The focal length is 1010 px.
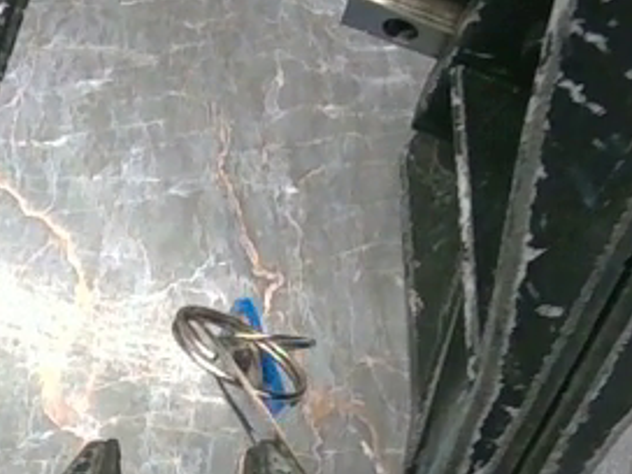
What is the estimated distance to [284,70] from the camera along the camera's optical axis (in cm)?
37.8

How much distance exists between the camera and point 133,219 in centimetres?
34.6

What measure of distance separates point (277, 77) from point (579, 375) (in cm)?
26.6

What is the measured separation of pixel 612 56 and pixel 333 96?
10.67 inches

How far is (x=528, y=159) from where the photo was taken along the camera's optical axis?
0.118m

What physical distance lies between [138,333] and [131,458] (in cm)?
4.2

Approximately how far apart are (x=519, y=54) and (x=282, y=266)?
0.677 feet

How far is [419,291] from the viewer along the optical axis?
0.167 meters

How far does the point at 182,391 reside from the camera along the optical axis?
329mm

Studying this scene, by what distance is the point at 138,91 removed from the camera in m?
0.364

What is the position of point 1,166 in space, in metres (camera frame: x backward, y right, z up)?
(-0.343, -0.110, 0.025)

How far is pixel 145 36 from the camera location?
37.2 centimetres

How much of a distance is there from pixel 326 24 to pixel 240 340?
12.7 cm

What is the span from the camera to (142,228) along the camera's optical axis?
34.6 cm

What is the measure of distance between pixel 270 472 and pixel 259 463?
0.036 feet

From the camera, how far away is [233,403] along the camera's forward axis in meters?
0.331

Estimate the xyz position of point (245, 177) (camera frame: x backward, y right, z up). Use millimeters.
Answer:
(-360, -26, 20)

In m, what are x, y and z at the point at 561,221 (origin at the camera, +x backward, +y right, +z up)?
(-0.119, 0.027, 0.001)

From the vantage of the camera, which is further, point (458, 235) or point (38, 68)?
point (38, 68)
